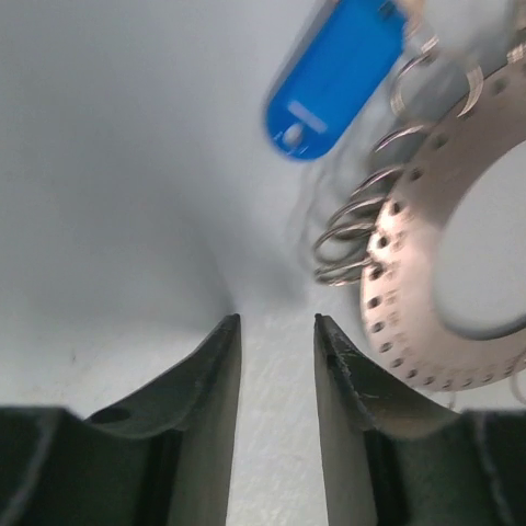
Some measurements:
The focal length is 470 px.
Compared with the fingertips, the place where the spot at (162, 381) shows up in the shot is lower.
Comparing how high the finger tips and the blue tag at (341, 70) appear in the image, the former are lower.
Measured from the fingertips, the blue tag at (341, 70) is 76 mm away.
